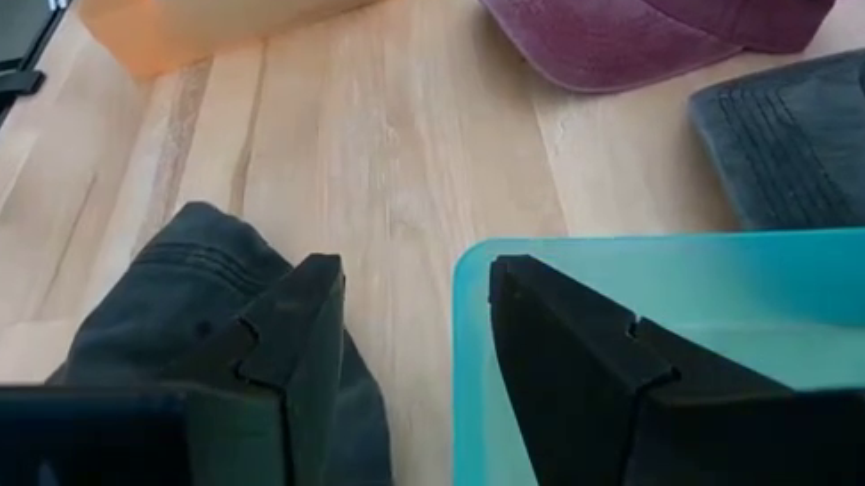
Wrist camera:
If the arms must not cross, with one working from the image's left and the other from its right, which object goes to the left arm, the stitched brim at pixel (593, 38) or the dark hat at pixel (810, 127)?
the stitched brim
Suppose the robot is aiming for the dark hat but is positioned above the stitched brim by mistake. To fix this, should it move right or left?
right
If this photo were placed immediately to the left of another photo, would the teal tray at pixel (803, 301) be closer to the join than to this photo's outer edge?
yes
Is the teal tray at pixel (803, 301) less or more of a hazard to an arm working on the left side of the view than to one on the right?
less
